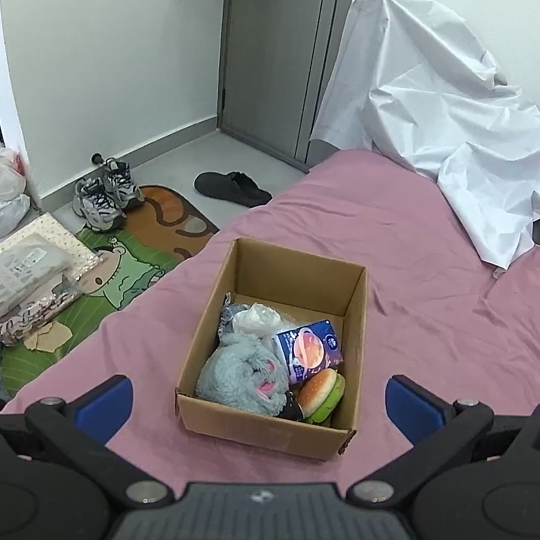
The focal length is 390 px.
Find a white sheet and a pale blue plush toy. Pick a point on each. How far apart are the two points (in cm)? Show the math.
White sheet: at (416, 90), depth ≈ 74.0 cm
Pale blue plush toy: at (243, 376), depth ≈ 34.6 cm
Difference in the image plane ≈ 63.7 cm
Depth difference = 74.0 - 34.6 = 39.4 cm
Distance = √(difference in the image plane² + depth difference²) = √(63.7² + 39.4²) = 74.9 cm
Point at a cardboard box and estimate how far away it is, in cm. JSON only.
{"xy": [306, 287], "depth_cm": 46.0}
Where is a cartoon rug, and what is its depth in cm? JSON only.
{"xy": [165, 231], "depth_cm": 122.9}
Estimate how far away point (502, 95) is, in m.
0.779
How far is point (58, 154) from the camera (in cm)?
117.2
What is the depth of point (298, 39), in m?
1.226
